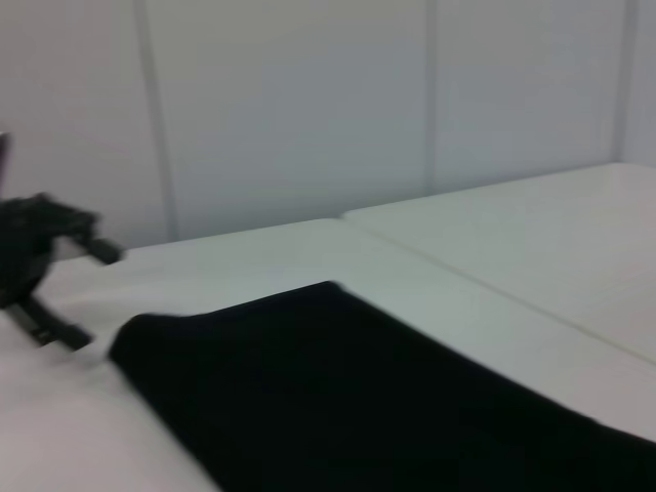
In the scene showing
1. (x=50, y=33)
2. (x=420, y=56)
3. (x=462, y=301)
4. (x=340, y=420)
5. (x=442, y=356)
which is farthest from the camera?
(x=420, y=56)

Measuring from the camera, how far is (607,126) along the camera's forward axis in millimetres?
1064

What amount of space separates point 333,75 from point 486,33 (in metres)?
0.248

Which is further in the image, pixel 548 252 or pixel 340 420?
pixel 548 252

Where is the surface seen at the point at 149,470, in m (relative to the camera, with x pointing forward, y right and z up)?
(0.352, -0.104, -0.126)

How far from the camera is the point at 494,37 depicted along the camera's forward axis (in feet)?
2.993

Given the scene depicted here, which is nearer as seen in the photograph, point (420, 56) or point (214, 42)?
point (214, 42)

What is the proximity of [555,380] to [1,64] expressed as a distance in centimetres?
63.0

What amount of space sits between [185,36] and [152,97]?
0.268 feet

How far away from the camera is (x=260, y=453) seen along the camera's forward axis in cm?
36.2

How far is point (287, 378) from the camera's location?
0.438 metres

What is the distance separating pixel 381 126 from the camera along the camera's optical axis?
0.879m

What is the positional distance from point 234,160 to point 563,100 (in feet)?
1.802

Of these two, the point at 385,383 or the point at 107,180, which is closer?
the point at 385,383

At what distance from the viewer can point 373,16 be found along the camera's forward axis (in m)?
0.824

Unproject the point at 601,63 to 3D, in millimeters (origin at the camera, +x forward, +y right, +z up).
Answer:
(1015, 432, 298)

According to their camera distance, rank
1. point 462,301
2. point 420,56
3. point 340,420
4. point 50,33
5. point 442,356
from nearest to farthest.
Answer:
1. point 340,420
2. point 442,356
3. point 462,301
4. point 50,33
5. point 420,56

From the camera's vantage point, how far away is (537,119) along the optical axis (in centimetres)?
99.4

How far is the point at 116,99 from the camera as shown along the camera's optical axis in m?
0.726

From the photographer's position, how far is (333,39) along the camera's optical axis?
0.810 m

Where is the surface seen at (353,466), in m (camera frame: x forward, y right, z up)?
(0.351, 0.011, -0.124)

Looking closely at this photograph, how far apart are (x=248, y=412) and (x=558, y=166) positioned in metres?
0.811

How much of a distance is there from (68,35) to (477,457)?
611 mm
